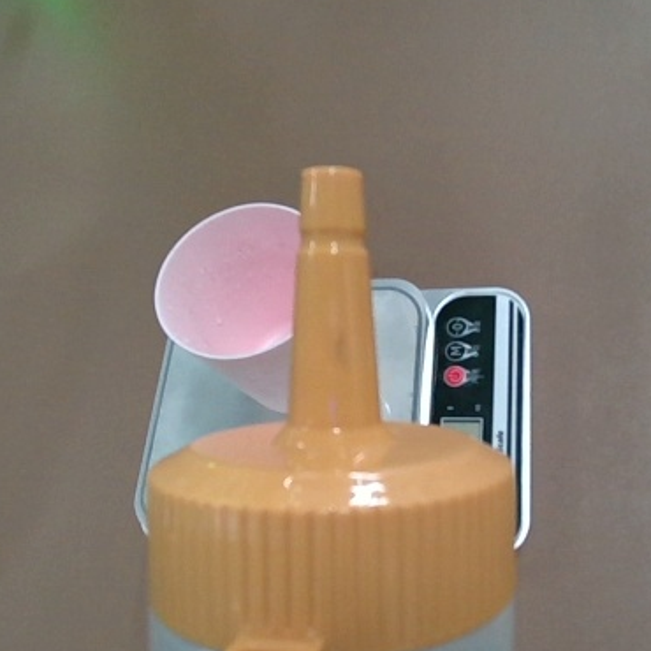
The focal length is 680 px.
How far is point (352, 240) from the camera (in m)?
0.094
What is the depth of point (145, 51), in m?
0.532
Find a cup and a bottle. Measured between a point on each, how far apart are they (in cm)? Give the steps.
Cup: at (227, 275), depth ≈ 32.2 cm
Bottle: at (333, 560), depth ≈ 7.5 cm
Offset across the image ≈ 11.1 cm
Depth offset = 32.2 - 7.5 = 24.7 cm
Total distance = √(offset across the image² + depth offset²) = √(11.1² + 24.7²) = 27.1 cm
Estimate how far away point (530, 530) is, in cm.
34.5
